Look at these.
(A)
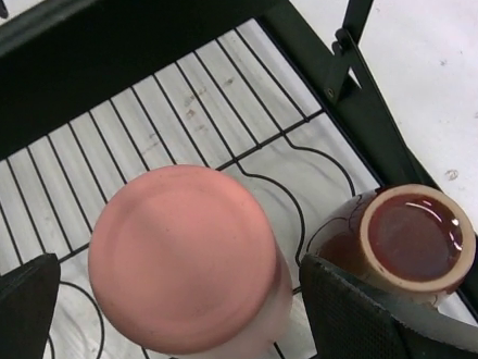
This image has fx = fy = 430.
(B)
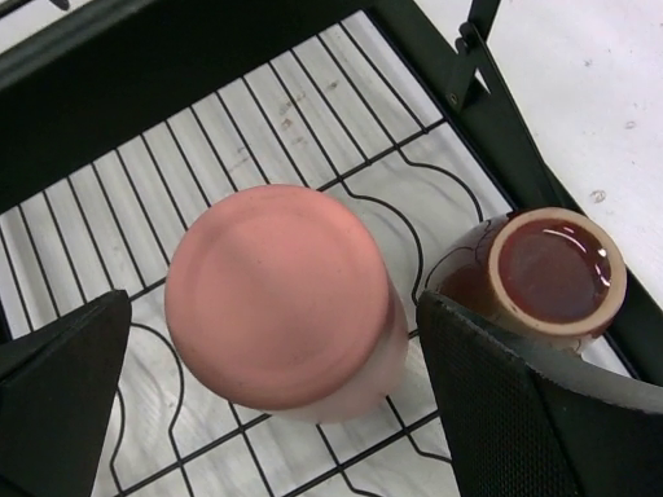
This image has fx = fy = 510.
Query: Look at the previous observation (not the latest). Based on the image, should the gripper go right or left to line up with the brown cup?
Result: right
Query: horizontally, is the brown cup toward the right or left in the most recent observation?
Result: right
